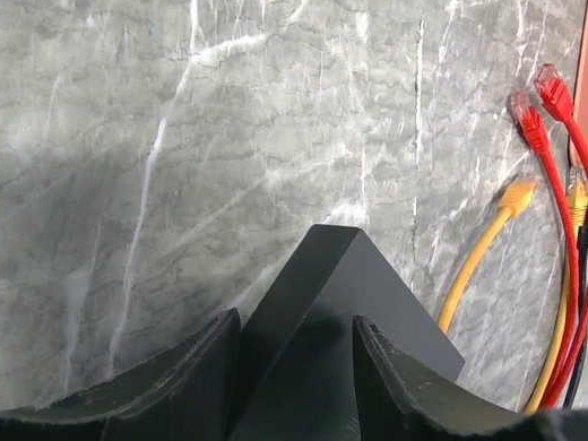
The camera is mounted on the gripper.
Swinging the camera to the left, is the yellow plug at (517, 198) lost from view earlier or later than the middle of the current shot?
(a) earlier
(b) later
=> a
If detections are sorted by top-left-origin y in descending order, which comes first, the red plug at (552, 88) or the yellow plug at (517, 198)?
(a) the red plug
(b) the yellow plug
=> b
